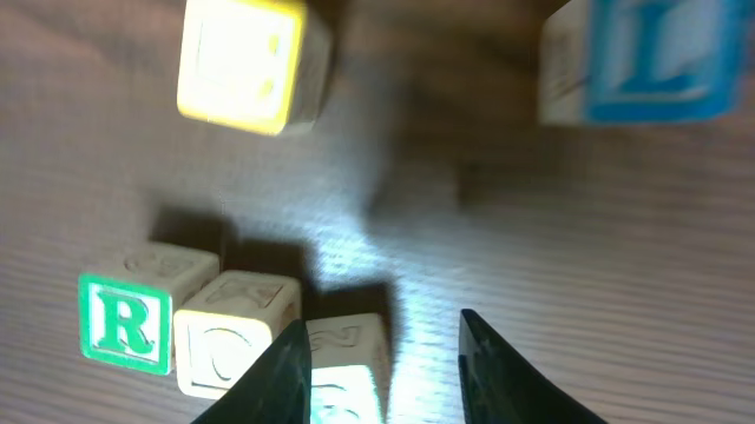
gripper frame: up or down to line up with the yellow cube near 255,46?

Up.

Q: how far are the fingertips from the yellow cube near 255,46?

About 3.1 in.

